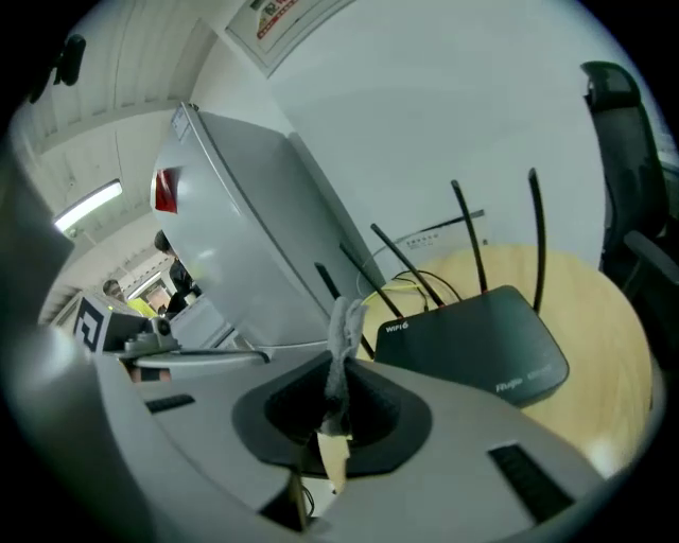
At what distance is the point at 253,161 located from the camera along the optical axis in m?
0.407

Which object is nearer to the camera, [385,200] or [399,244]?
[385,200]

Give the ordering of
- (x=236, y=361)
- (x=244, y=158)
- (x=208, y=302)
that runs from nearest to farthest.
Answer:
1. (x=236, y=361)
2. (x=244, y=158)
3. (x=208, y=302)

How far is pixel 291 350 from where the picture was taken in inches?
21.77

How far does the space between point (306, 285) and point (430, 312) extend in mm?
317

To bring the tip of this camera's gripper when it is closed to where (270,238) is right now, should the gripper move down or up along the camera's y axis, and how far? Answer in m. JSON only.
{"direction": "up", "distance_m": 0.131}

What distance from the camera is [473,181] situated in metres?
0.336

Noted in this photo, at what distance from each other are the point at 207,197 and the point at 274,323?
0.429 meters

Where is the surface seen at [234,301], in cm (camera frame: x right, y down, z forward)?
(-38.0, 11.7, 51.9)

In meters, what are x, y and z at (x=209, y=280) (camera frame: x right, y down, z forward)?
(-0.492, 0.042, 0.511)

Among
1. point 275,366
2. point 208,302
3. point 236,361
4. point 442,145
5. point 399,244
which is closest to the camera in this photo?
point 275,366

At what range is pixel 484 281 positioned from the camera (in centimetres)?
21.5

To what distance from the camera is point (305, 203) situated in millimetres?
598

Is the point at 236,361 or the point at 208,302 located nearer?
the point at 236,361

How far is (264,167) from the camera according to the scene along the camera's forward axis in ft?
1.480

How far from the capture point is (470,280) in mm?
304

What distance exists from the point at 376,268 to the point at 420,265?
0.669ft

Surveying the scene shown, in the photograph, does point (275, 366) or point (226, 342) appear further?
point (226, 342)

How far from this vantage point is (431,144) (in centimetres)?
33.7

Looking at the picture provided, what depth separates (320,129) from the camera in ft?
1.409

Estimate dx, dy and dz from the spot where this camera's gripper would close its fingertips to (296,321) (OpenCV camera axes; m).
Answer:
(-0.122, 0.104, 0.354)

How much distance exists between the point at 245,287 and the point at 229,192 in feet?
0.911

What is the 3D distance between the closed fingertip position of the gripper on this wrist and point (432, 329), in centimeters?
19.8

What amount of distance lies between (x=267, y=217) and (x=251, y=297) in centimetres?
25.1

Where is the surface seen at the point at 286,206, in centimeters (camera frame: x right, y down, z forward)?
(-17.1, -20.7, 49.0)

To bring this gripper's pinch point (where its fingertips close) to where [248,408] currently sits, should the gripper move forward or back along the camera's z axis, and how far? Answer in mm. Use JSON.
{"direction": "back", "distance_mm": 67}

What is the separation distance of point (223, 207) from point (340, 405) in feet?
1.461
